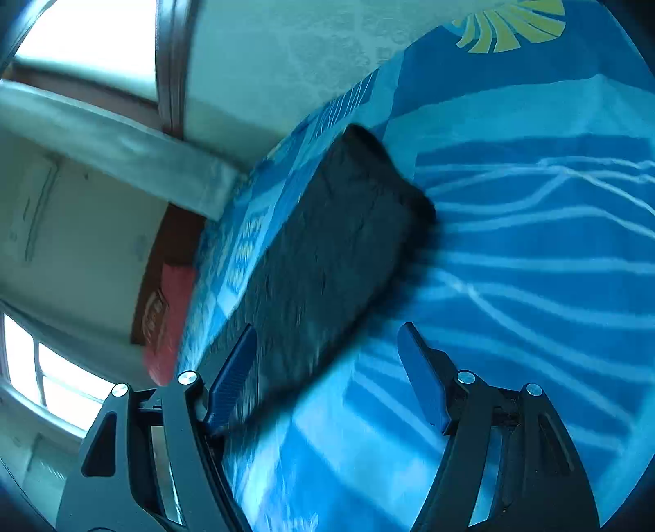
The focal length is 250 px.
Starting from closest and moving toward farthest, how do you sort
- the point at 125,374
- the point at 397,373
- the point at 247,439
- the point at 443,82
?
1. the point at 397,373
2. the point at 443,82
3. the point at 247,439
4. the point at 125,374

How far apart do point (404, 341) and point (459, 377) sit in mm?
34

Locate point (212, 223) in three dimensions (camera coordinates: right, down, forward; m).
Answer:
(-0.723, -0.253, 1.436)

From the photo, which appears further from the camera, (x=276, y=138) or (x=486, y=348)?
(x=276, y=138)

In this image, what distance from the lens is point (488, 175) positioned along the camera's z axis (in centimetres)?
10.3

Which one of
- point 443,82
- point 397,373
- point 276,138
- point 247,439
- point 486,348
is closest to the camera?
point 486,348

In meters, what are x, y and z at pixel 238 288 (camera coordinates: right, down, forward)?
(-0.150, 0.041, 0.397)

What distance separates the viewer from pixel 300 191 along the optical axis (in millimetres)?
285

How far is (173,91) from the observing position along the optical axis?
35.9cm

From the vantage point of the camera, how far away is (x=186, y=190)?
1.714 ft

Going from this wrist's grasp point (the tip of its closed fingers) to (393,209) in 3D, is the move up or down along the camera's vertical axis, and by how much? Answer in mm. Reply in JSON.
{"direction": "up", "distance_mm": 64}

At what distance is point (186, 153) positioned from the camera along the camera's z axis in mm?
454

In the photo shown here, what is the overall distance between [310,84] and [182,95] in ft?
1.00

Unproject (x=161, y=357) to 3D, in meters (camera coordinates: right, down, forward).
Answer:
(-1.031, 0.575, 1.217)

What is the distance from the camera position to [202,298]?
800 millimetres

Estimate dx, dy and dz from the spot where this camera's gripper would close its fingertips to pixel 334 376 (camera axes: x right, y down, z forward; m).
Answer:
(0.003, 0.035, 0.019)

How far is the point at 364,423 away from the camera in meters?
0.11

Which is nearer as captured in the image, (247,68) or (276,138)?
(247,68)

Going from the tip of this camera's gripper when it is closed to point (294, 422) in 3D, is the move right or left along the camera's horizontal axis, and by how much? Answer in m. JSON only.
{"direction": "left", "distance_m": 0.027}

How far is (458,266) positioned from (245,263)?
1.171 ft

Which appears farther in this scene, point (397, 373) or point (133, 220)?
point (133, 220)

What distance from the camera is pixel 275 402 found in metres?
0.19

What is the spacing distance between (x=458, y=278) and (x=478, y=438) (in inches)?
2.92

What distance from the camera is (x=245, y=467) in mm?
197

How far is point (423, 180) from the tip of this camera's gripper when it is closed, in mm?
104

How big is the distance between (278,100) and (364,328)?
389mm

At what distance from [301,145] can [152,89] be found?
0.53m
